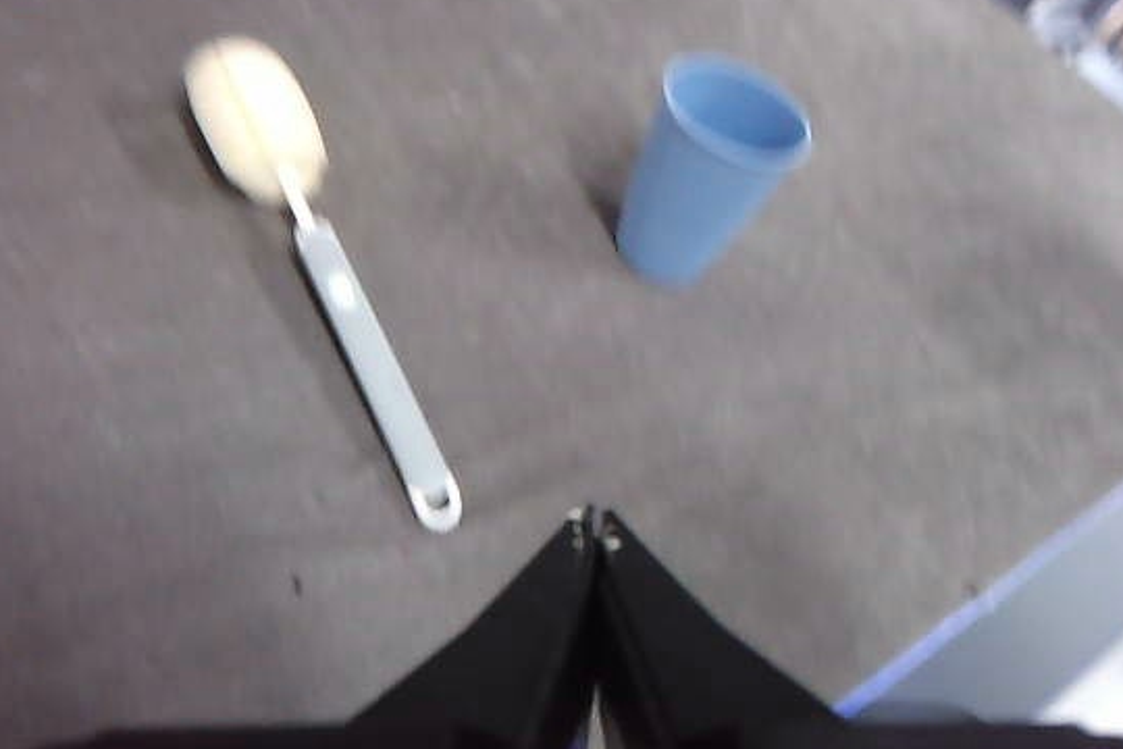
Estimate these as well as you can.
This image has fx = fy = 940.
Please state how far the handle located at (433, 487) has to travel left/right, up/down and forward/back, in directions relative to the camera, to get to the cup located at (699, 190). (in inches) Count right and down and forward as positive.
4.8, -5.5, 3.4

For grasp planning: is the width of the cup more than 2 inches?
yes

